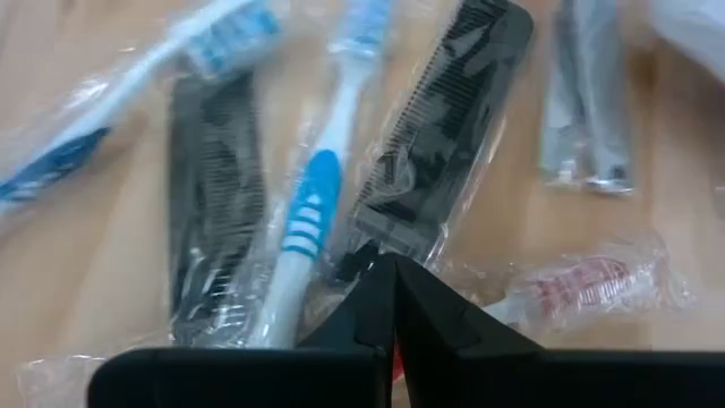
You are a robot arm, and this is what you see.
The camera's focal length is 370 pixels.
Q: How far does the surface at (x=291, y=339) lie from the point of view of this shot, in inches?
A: About 4.2 in.
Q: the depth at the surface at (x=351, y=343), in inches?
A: Around 2.3 in.
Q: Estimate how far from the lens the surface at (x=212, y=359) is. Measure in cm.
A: Approximately 3.4 cm.
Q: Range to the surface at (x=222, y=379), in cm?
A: Somewhere near 3.4 cm.
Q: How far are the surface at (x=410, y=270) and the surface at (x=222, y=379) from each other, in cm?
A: They're about 6.3 cm apart.
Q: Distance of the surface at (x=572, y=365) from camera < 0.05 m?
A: Yes.
